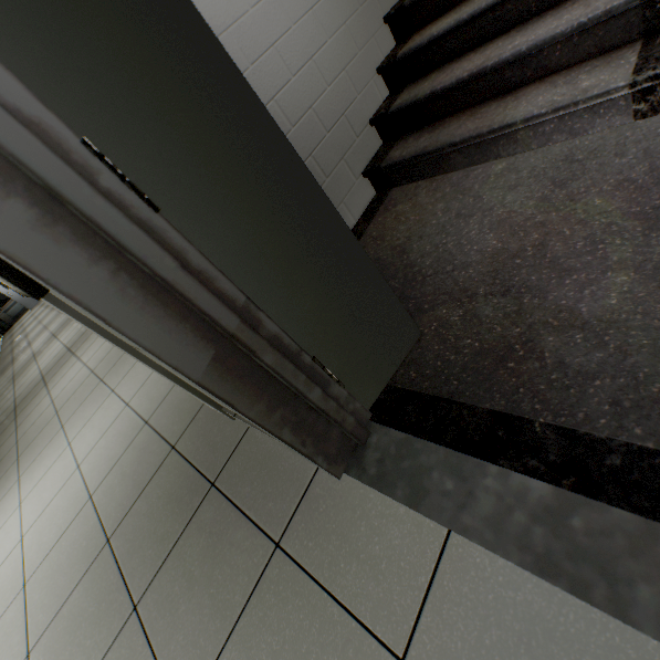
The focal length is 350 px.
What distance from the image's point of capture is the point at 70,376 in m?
4.17

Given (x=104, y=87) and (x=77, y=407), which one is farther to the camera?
(x=77, y=407)

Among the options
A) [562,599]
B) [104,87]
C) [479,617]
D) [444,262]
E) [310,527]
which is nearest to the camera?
[104,87]

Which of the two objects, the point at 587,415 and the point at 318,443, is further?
the point at 318,443

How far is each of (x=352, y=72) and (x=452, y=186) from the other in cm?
101

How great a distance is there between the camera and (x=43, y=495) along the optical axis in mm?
2496

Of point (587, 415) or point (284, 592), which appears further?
point (284, 592)

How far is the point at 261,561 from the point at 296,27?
250 cm

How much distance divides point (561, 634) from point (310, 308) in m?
0.90

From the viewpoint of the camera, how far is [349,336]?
1.16 meters

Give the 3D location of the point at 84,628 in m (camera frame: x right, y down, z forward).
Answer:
(-1.02, 1.23, 1.45)

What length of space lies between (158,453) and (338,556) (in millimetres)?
1344

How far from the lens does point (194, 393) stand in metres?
1.59

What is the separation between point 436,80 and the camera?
2042 millimetres

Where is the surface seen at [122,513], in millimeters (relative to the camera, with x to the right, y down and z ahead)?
(-1072, 944, 1803)

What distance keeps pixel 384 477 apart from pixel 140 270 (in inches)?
35.3

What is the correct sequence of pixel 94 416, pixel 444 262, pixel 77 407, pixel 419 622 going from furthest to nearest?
1. pixel 77 407
2. pixel 94 416
3. pixel 444 262
4. pixel 419 622

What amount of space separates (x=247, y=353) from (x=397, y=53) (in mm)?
2334

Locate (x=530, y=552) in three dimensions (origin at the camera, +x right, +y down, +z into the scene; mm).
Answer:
(446, 497, 805)

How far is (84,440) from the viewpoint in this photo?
2690 millimetres

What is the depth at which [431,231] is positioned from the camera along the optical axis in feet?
5.80

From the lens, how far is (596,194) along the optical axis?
1321 mm

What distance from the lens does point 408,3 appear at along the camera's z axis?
7.20ft
